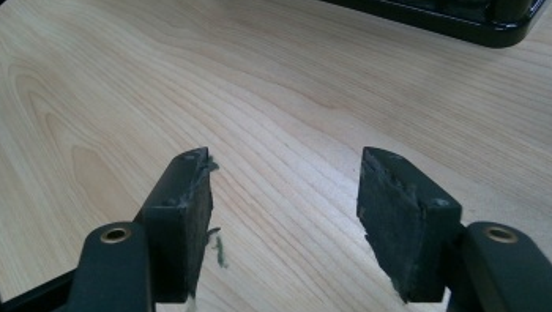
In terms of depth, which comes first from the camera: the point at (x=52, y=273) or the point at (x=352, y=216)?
The point at (x=352, y=216)

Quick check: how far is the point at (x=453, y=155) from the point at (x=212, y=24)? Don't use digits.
Two hundred millimetres

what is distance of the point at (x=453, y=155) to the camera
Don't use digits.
One hundred sixty-nine millimetres

